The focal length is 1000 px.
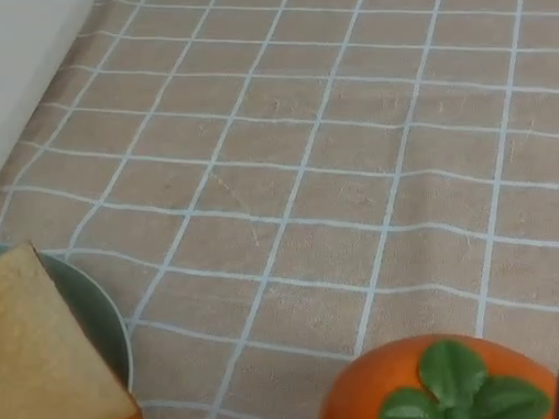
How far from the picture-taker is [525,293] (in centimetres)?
42.3

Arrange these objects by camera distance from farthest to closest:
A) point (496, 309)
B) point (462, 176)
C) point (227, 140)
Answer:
1. point (227, 140)
2. point (462, 176)
3. point (496, 309)

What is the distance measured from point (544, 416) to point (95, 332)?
18.6 centimetres

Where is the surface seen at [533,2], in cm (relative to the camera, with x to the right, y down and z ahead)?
(15.0, -12.3, 59.9)

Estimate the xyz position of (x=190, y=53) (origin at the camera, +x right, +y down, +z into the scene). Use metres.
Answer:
(-0.053, -0.094, 0.594)

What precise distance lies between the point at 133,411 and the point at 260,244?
13.3 cm

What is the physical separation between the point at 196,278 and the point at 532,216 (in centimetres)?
15.4

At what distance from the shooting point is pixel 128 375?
1.260ft

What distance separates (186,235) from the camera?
0.471 metres

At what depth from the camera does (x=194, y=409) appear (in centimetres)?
38.9

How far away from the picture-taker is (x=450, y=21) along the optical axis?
1.945 ft

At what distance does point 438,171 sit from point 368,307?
94mm

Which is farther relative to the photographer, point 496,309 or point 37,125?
point 37,125

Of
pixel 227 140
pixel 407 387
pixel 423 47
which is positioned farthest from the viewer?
pixel 423 47

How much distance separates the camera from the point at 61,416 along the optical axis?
0.349 meters

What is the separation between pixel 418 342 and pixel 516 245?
0.127 metres

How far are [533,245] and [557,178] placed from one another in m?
0.048

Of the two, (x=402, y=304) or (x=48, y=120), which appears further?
(x=48, y=120)

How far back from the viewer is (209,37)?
60.6cm

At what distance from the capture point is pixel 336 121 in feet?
1.732

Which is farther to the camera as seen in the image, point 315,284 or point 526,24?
point 526,24

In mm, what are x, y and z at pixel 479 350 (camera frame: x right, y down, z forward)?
(65, 46, 331)

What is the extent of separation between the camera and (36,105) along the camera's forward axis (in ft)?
1.747
